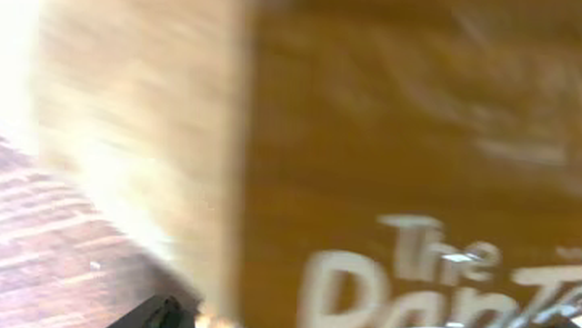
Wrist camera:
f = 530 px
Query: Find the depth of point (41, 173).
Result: roughly 15.0 centimeters
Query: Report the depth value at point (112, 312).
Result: roughly 18.9 centimeters
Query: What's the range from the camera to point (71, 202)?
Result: roughly 15.7 centimeters
